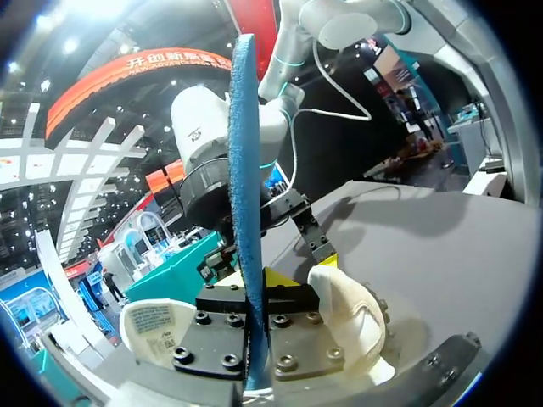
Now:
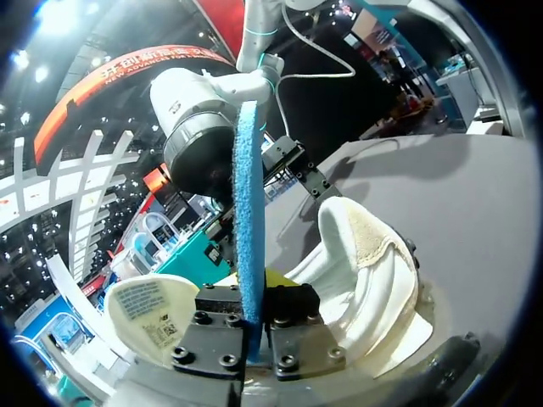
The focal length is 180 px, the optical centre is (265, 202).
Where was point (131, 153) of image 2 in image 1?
[139, 148]
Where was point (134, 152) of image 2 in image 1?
[142, 148]
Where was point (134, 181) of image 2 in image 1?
[136, 176]
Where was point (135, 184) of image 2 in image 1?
[136, 180]
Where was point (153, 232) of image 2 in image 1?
[146, 232]
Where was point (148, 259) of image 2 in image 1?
[136, 257]
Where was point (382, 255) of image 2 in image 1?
[354, 314]
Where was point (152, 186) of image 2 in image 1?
[153, 185]
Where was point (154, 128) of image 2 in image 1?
[166, 129]
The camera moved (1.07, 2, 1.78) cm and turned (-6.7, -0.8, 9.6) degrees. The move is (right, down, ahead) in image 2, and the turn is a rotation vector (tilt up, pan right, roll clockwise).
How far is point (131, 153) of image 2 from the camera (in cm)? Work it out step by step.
Same point in image 1: (139, 148)
Lens distortion: too large to triangulate
Depth ≈ 488.3 cm
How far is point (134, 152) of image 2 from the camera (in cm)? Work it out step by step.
Same point in image 1: (142, 148)
Lens distortion: too large to triangulate
Depth ≈ 502.8 cm
